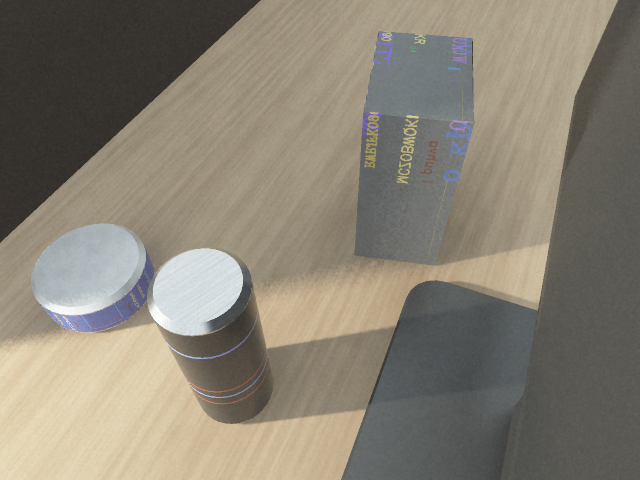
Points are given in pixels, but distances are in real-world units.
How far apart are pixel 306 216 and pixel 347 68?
9.11 inches

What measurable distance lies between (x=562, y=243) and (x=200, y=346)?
0.690 feet

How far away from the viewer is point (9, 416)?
1.164 ft

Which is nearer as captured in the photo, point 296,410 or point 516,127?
point 296,410

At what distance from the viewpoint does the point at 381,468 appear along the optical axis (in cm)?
32.1

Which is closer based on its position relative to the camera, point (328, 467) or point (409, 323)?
point (328, 467)

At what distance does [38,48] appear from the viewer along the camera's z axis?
60.2 cm

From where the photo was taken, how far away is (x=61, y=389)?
0.37 meters

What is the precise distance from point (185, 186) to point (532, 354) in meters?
0.34

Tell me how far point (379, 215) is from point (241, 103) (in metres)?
0.26

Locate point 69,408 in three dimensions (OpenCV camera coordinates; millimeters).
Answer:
(-174, 117, 357)

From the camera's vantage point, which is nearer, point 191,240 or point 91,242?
point 91,242

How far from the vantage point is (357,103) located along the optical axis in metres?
0.56

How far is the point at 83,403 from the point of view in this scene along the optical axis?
1.180ft

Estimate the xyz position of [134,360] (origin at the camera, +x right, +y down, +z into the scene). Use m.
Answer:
(-0.136, 0.089, 0.379)

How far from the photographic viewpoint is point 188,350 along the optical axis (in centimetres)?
26.0

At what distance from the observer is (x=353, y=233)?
1.475ft
